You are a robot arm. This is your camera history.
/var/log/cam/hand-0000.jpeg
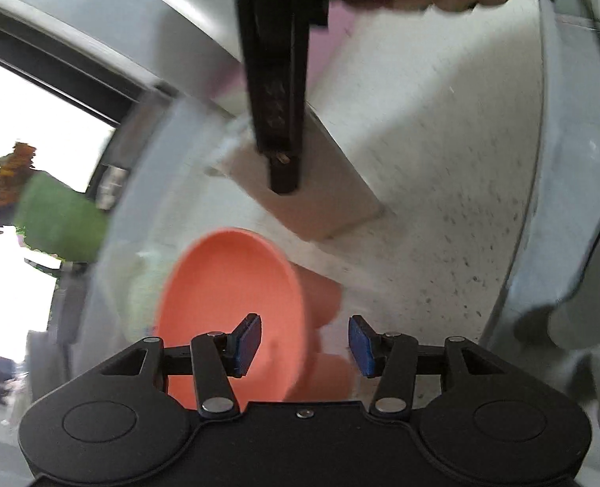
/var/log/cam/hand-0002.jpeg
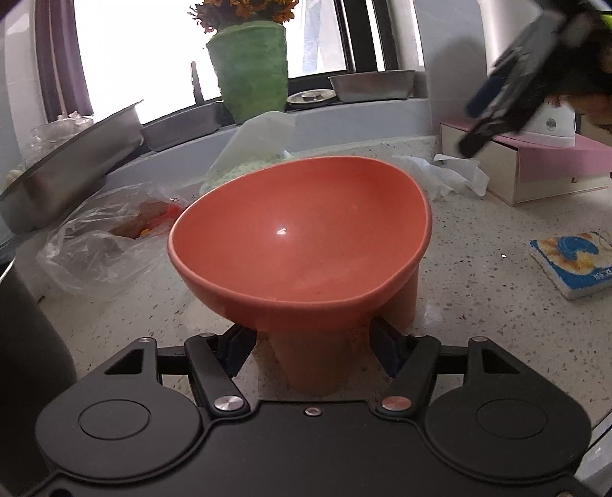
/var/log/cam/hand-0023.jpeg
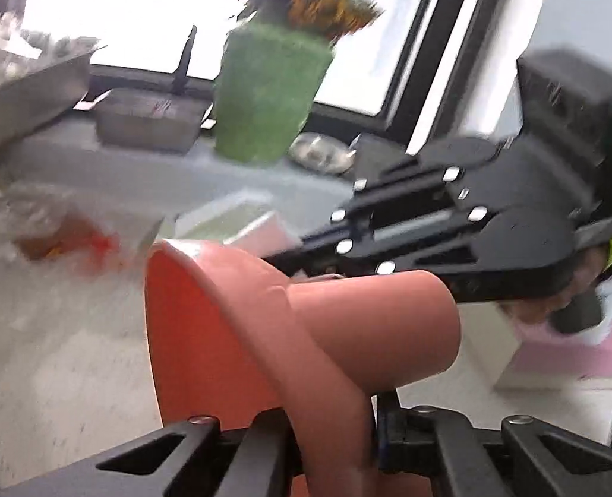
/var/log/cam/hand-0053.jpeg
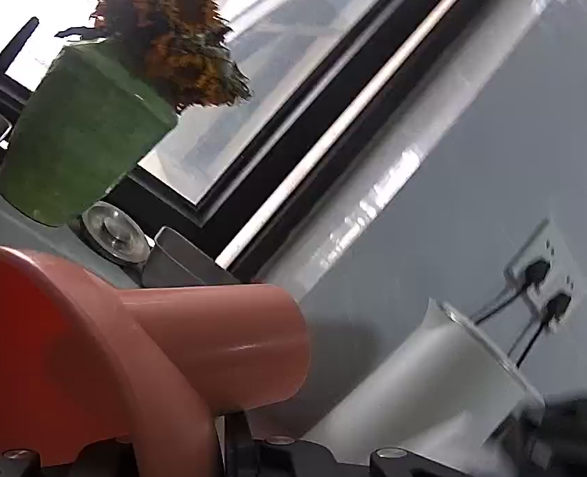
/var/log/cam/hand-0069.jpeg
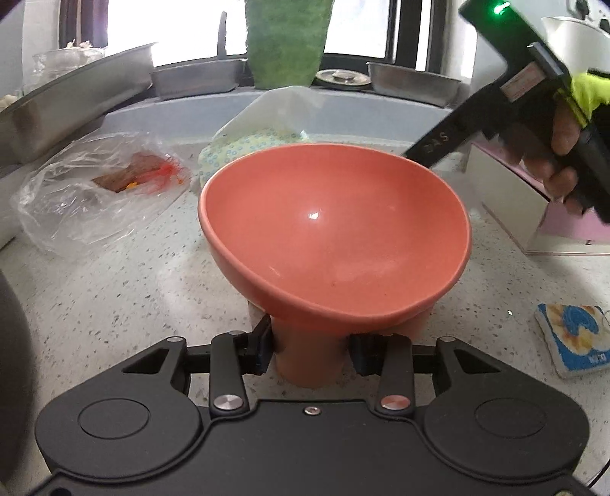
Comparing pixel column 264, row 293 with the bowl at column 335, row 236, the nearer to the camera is pixel column 264, row 293.
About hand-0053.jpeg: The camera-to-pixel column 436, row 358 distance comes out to 43.0 centimeters.
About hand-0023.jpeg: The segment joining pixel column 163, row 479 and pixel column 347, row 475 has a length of 4.5 centimeters.
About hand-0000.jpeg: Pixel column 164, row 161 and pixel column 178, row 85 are 11.5 centimeters apart.
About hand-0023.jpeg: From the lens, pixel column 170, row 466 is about 7.3 centimeters away.
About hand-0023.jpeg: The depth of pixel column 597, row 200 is 16.5 centimeters.
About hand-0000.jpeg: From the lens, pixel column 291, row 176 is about 14.7 centimeters away.
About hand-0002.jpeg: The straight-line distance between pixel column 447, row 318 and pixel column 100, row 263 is 33.1 centimeters.
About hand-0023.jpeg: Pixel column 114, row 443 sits 26.1 centimeters from the camera.
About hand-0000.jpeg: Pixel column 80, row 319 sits 36.3 centimeters from the camera.
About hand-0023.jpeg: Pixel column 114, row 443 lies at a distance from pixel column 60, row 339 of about 11.5 centimeters.
